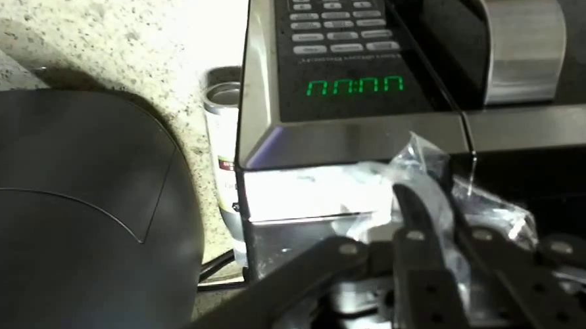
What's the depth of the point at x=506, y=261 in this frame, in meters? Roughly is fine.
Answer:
0.11 m
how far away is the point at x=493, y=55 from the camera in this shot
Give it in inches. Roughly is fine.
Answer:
7 in
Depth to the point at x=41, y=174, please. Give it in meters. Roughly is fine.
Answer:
0.35 m
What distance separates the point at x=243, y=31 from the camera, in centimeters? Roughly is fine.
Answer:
45 cm
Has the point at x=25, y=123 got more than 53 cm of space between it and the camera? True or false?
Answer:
false
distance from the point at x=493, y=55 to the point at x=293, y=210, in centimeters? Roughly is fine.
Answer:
10 cm
